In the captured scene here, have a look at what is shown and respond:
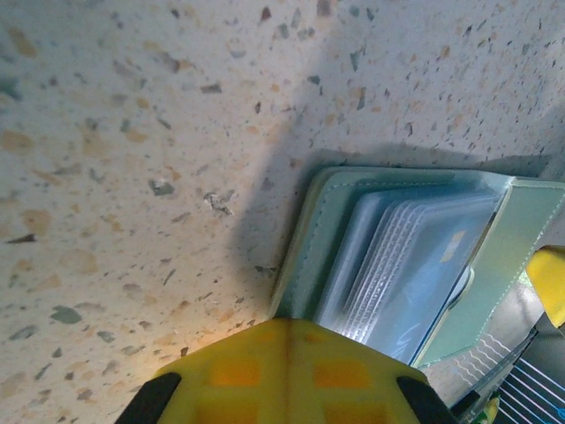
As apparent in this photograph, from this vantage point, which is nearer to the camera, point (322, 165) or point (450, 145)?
point (322, 165)

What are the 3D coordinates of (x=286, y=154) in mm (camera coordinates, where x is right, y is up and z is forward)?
(1, 11, 68)

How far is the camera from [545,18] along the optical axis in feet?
0.334

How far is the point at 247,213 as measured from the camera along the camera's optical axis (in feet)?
0.228

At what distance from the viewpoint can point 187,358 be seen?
0.069m

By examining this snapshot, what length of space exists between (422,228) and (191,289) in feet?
0.185

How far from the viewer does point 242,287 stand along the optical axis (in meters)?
0.079

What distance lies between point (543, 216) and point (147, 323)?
7.12 inches

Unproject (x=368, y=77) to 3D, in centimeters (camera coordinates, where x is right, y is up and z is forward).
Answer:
(1.8, 2.8, 7.1)

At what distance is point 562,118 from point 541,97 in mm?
38

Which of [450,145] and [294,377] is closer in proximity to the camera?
[294,377]

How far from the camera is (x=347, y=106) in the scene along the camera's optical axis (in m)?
0.072

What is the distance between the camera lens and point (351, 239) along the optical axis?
8.4cm

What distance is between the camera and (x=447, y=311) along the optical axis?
15.1 centimetres

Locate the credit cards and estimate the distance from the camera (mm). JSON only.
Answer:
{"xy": [437, 266], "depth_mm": 104}

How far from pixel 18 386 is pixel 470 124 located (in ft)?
0.416

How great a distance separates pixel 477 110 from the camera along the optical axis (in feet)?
0.342

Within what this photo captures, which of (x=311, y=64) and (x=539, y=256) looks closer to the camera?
(x=311, y=64)
